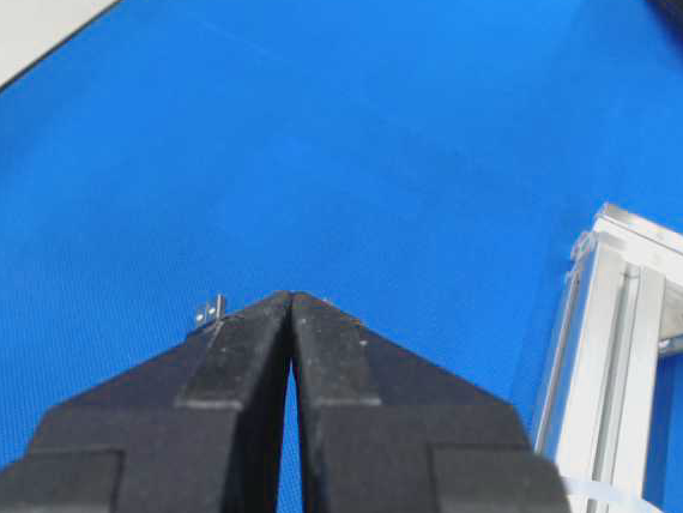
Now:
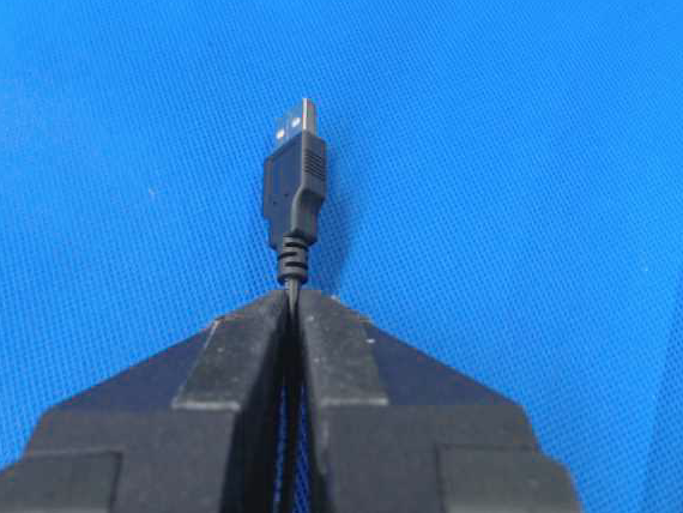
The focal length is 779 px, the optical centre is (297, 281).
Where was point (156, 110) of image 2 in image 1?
[144, 304]
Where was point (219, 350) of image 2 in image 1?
on the gripper
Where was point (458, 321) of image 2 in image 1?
hidden
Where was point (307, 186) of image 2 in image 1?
hidden
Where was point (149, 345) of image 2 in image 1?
hidden
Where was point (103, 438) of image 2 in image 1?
on the gripper
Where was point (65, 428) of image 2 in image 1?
on the gripper
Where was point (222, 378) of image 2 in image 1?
on the gripper
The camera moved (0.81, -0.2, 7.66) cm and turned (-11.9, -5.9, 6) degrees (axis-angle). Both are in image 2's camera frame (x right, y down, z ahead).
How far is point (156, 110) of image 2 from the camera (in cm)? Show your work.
Same point in image 1: (144, 304)
Lens distortion: small
Corrected for the turn = (144, 304) rotated by (11.9, 5.9, -6) degrees = (219, 154)
Parallax in x = 219 − 156 = 63 px
Pixels from centre = 219 − 297 = -78 px
Depth = (focal length × move right − pixels from centre × move ahead) / parallax = (779 × 0.81 − (-78) × 7.66) / 63 = (630.99 − (-597.48)) / 63 = 1228.47 / 63 = 19.5 cm
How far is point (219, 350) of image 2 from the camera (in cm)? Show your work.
Same point in image 1: it moves with the camera, so can't triangulate
Depth ≈ 11.1 cm
